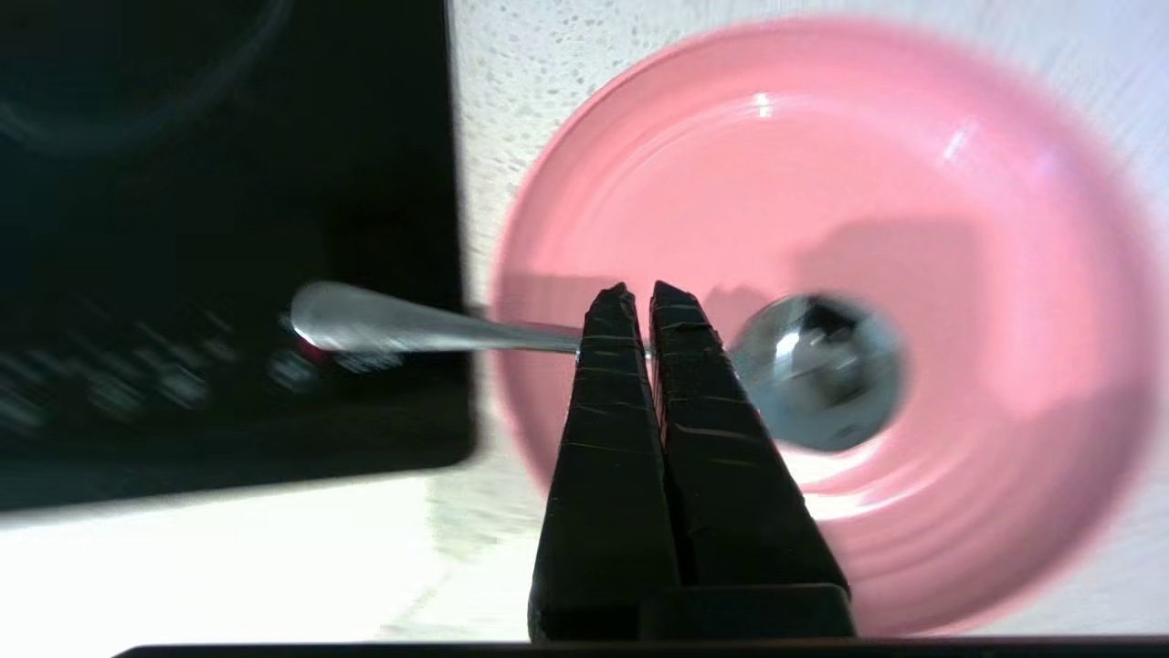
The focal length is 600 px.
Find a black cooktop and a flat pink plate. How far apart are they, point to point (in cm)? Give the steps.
Black cooktop: at (219, 228), depth ≈ 24.3 cm
Flat pink plate: at (958, 183), depth ≈ 20.6 cm
Difference in the image plane ≈ 28.1 cm
Depth difference = 24.3 − 20.6 = 3.7 cm
Distance = √(difference in the image plane² + depth difference²) = √(28.1² + 3.7²) = 28.3 cm
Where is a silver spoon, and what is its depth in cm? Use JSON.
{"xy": [817, 371], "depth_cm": 20.2}
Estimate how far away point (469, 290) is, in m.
0.230
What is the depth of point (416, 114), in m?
0.246
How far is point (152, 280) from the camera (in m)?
0.239
